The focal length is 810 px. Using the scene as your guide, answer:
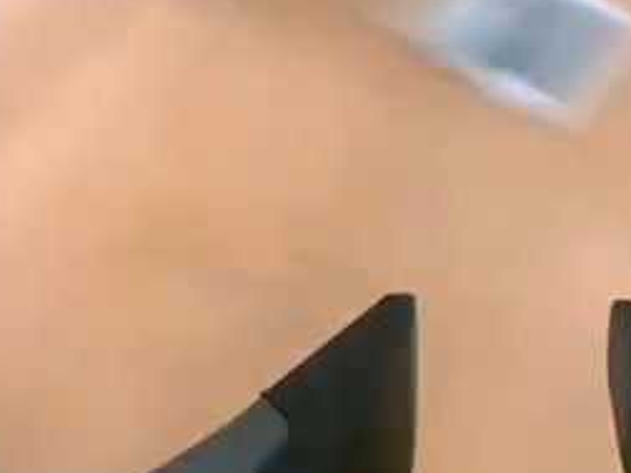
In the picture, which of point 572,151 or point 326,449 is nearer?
point 326,449

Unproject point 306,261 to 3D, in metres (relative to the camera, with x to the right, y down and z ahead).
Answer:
(-0.002, 0.007, 0.241)

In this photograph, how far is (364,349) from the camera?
0.09 meters

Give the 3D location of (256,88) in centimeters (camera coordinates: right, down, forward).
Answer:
(-1.7, -4.6, 25.7)

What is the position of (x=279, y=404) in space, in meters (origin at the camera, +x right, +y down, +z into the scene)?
(-0.003, 0.015, 0.076)

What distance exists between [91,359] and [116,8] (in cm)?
10.9

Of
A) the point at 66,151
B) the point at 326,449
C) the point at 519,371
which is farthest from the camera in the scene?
the point at 66,151

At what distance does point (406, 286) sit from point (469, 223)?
2.7 cm

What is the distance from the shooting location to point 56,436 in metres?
0.23

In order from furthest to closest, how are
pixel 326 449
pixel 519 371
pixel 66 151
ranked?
1. pixel 66 151
2. pixel 519 371
3. pixel 326 449

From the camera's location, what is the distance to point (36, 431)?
0.759ft

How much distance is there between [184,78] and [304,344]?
91mm

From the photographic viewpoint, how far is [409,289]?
23.7cm

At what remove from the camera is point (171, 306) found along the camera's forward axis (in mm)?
239

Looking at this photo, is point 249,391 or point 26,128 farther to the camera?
point 26,128

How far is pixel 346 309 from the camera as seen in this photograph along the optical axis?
237 mm

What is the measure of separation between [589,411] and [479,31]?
0.12 m

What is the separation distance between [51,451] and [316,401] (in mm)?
173

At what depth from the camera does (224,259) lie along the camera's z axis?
24.2 cm

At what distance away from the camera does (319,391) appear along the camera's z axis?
79mm

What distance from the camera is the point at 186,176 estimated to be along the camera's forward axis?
250 mm

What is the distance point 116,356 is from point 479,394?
0.331 feet

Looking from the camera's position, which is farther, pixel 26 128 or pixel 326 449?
pixel 26 128
